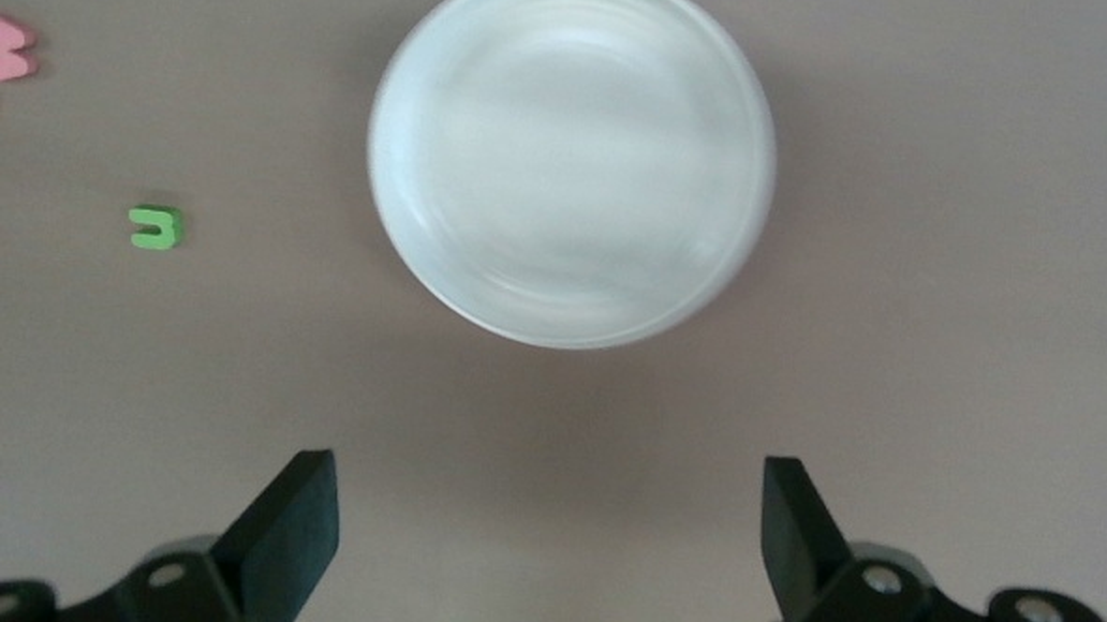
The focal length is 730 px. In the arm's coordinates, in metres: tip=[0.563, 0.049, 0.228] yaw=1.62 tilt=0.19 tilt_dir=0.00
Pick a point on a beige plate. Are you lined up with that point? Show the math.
Beige plate: pixel (572, 152)
Going straight down, the gripper lands at: (582, 186)
Gap right in the image ≈ -0.005 m
Gap up in the image ≈ 0.018 m
Image right, in the arm's axes = (cos(yaw), sin(yaw)) = (cos(1.62), sin(1.62)) = (-0.049, 0.999)
Image up, in the arm's axes = (-sin(yaw), cos(yaw)) = (-0.999, -0.049)
Move = gap right × image right + gap up × image up = -0.005 × (-0.049, 0.999) + 0.018 × (-0.999, -0.049) = (-0.018, -0.006) m
Goal = tip + move = (0.563, 0.049) + (-0.018, -0.006) = (0.545, 0.043) m
Distance to move = √((-0.018)² + (-0.006)²) = 0.019 m
Lined up (within 0.02 m)? 0.019 < 0.02, so yes
